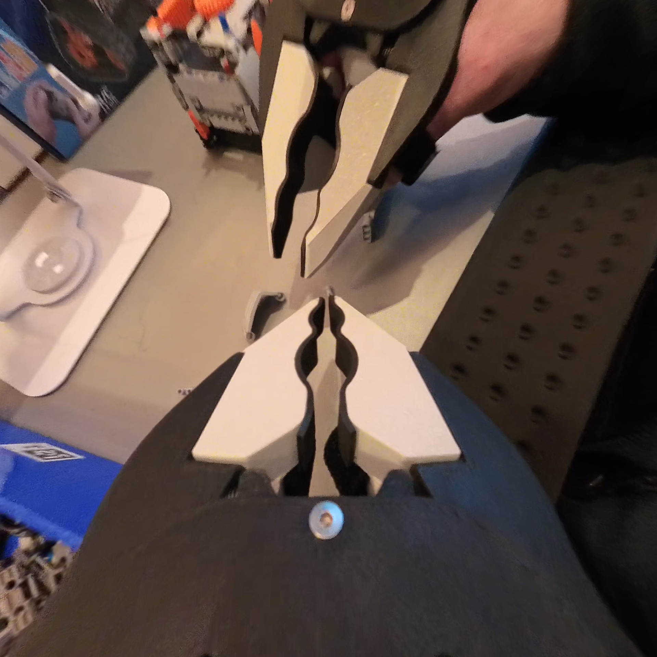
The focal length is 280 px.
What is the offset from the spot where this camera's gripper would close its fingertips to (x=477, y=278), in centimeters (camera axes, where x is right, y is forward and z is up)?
(10.3, 4.0, 2.0)

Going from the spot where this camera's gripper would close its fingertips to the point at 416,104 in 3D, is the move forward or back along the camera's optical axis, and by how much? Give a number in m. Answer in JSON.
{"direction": "back", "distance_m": 0.039}

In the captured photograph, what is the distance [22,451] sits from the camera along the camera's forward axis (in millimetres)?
180

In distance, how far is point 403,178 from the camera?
15.1 centimetres

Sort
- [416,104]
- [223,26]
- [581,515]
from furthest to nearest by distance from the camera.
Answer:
[223,26] > [581,515] > [416,104]

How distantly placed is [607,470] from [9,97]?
1.864ft

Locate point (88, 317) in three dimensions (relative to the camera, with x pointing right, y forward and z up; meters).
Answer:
(-0.223, 0.256, 0.010)

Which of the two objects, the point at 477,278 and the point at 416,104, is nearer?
the point at 416,104

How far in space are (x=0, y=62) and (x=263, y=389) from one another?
433mm

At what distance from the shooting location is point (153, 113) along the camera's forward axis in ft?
1.089

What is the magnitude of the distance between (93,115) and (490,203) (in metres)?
0.457

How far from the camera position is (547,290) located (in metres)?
0.178

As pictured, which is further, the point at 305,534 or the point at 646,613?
the point at 646,613

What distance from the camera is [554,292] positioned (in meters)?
0.176

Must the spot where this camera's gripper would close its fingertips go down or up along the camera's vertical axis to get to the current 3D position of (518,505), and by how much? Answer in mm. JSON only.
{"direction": "down", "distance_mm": 51}

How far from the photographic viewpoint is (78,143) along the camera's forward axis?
335 millimetres

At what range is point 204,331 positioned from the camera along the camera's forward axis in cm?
23.5

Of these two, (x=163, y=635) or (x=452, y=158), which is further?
(x=452, y=158)

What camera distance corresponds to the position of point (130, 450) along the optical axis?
21.5cm

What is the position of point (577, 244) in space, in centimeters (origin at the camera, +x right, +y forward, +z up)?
(16.5, 18.3, 5.5)

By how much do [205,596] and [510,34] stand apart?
226 mm

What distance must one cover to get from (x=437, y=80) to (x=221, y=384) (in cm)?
13.7

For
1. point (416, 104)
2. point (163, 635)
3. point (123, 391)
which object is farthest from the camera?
point (123, 391)

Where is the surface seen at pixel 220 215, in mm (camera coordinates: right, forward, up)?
(-106, 269, 111)

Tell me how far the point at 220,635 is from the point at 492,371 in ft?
0.578

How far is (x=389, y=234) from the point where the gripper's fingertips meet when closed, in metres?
0.115

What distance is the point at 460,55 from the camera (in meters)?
0.124
